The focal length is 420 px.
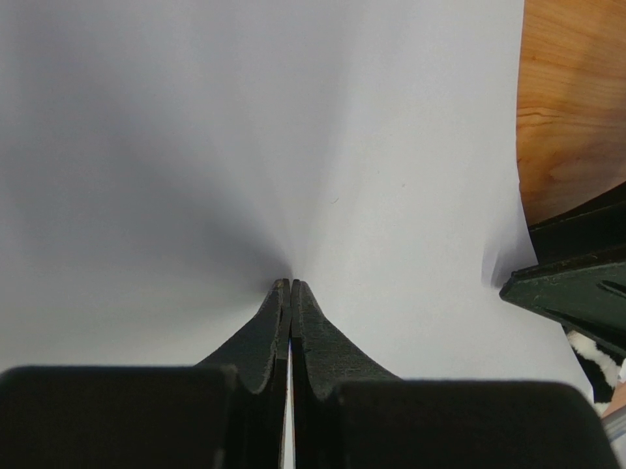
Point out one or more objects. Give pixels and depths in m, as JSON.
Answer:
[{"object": "paper", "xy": [296, 200], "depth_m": 0.137}]

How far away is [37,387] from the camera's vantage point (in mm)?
31

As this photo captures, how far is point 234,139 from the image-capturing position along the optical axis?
117mm

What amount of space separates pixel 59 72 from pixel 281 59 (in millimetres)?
54

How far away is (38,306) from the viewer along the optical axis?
0.11 metres

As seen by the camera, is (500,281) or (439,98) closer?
(439,98)

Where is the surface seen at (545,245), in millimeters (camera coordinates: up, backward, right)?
(-5, -200, 107)

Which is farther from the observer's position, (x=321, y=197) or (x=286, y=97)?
(x=321, y=197)

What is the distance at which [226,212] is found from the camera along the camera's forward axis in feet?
0.41

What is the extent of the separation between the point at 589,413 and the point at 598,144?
232mm

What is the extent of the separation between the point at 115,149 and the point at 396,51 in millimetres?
87

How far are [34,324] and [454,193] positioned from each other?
153 millimetres

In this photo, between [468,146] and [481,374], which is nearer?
[468,146]

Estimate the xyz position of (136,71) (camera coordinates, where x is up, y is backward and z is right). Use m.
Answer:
(0.038, -0.097, -0.042)

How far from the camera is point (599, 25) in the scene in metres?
0.17

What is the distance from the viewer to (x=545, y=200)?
0.721ft

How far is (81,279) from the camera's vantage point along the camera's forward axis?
11.3 centimetres

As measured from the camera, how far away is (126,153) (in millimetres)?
104
